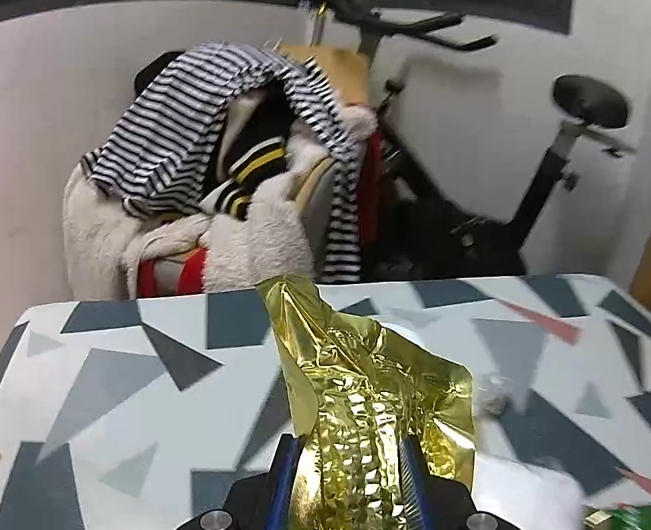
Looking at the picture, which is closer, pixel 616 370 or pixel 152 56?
pixel 616 370

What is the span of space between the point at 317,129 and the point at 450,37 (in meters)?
0.792

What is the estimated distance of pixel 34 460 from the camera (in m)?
0.271

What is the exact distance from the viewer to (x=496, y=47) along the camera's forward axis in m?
1.076

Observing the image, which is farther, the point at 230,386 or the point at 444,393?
the point at 230,386

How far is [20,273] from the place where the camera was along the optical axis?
0.786 m

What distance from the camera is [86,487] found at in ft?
0.849

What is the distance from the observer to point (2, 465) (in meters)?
0.258

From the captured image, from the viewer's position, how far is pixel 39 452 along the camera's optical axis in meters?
0.279

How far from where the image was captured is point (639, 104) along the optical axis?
874mm

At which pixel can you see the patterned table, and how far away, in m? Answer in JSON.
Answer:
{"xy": [82, 402], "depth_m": 0.340}

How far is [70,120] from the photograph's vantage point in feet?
2.624

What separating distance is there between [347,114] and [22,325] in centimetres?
68.0

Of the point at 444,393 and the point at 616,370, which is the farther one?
the point at 616,370

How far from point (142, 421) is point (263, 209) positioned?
0.391 m

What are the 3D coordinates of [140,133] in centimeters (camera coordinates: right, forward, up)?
(-37.2, 74.5, 27.9)

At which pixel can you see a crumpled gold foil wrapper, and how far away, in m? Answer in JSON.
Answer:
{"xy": [360, 422], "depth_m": 0.119}

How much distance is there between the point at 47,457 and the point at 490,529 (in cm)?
37.4

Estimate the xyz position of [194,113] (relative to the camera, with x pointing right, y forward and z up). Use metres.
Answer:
(-0.245, 0.713, 0.293)
